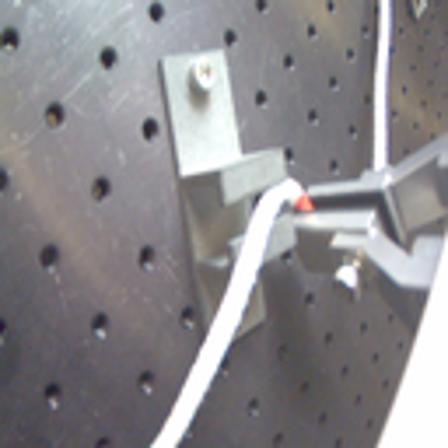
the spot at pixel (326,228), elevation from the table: 4.5 centimeters
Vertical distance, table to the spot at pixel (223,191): 2.8 centimeters
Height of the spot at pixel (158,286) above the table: 0.0 centimeters
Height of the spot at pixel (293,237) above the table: 3.1 centimeters
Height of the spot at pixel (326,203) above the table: 3.5 centimeters
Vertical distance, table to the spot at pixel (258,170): 2.8 centimeters
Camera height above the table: 12.1 centimeters
